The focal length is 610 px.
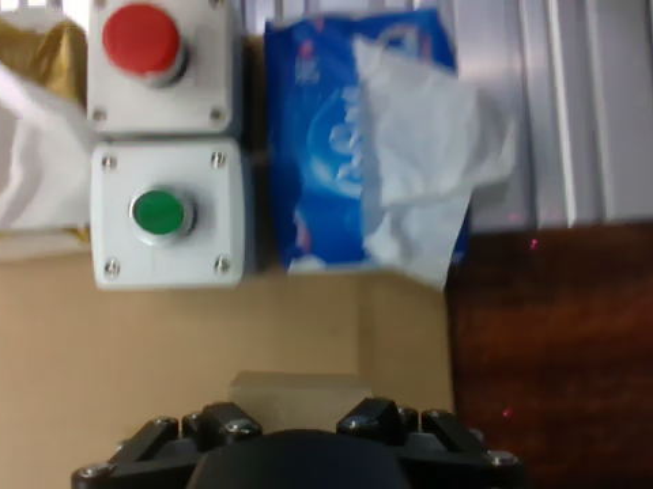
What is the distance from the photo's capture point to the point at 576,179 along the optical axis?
36.3 cm

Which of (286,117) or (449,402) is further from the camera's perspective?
(449,402)

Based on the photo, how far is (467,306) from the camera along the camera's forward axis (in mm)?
360

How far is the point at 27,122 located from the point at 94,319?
119 mm

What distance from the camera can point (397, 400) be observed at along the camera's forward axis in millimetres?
359

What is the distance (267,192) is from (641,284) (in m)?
0.220

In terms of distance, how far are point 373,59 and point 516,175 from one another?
113 millimetres

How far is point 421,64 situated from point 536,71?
0.086m

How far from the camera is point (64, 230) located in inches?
12.98

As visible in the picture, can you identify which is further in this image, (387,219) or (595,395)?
(595,395)

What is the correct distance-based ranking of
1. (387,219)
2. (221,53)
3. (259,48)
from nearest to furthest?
(221,53)
(387,219)
(259,48)

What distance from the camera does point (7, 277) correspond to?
36.6 centimetres

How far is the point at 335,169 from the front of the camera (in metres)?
0.320

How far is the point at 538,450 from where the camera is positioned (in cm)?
35.9

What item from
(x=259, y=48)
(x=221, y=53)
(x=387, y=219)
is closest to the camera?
(x=221, y=53)

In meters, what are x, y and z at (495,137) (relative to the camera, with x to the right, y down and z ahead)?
(0.089, -0.056, 0.324)

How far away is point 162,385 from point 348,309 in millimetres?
119

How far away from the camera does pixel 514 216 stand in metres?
0.363

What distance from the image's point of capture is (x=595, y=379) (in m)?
0.359

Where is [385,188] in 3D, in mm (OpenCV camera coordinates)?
(31, -29, 317)

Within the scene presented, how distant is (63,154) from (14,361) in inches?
5.28

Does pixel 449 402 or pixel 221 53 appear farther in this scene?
pixel 449 402

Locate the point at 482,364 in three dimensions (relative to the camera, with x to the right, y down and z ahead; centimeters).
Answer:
(9.0, 7.0, 36.0)
